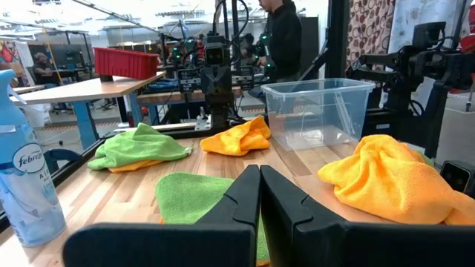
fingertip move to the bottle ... 301 millimeters to the left, 137 millimeters down, 181 millimeters forward.
